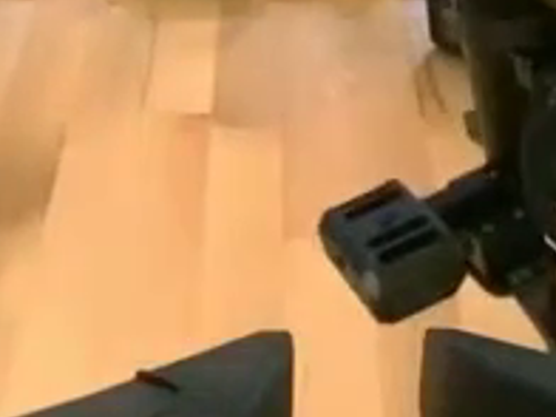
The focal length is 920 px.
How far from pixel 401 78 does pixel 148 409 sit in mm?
616

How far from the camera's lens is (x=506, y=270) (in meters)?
0.32

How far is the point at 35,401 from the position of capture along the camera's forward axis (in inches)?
18.09

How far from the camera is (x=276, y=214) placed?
56.3cm

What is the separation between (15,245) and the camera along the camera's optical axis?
536 millimetres

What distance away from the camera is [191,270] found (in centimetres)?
52.6

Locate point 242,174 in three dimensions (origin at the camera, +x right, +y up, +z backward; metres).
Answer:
(-0.023, 0.022, -0.588)

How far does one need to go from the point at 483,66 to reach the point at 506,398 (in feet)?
0.77

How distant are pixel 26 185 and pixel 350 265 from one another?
12.38 inches

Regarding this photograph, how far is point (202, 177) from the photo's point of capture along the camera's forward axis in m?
0.58

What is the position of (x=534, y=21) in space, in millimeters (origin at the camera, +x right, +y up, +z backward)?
(79, 58, -284)

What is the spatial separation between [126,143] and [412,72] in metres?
0.22

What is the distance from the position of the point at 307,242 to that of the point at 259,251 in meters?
0.03

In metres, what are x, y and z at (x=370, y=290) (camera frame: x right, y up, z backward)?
(0.031, -0.028, -0.309)

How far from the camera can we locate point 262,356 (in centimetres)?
9.5

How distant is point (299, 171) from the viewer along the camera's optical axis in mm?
590

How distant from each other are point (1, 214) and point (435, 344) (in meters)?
0.49

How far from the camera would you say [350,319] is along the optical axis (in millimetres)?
504
